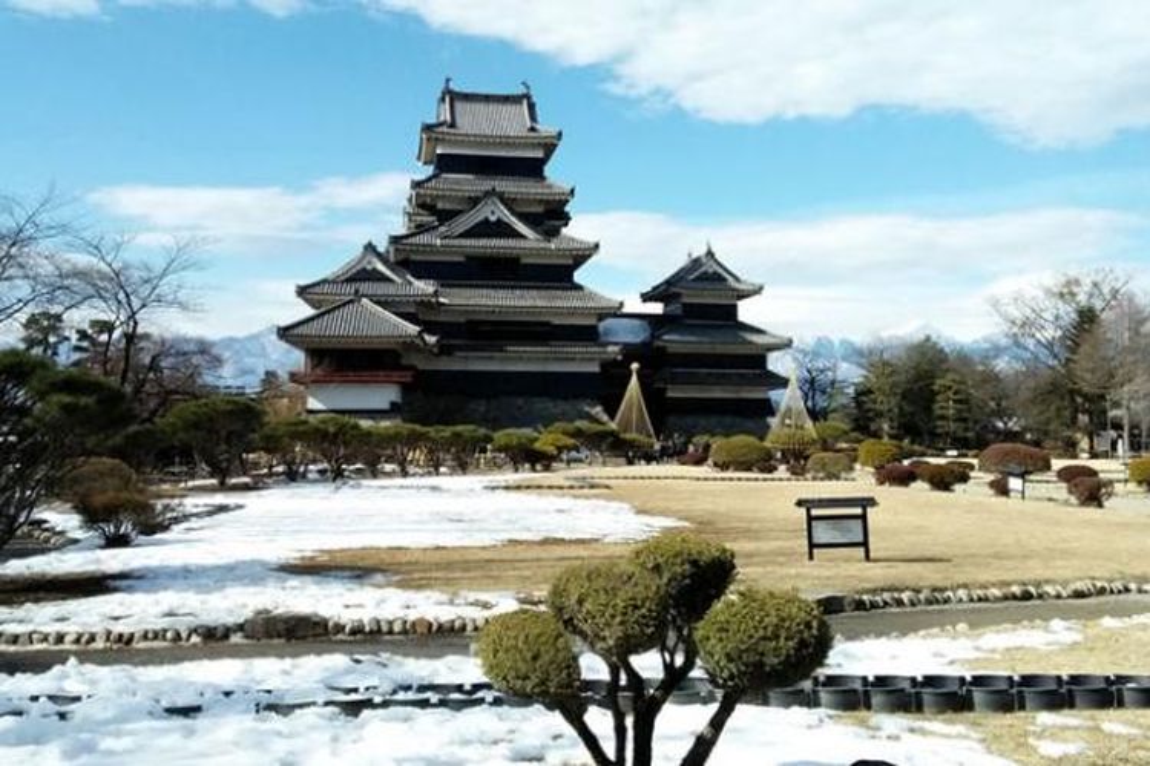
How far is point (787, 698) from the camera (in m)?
7.676
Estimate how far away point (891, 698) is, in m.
7.523
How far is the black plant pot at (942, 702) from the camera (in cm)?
748.4
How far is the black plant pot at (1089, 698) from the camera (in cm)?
752.3
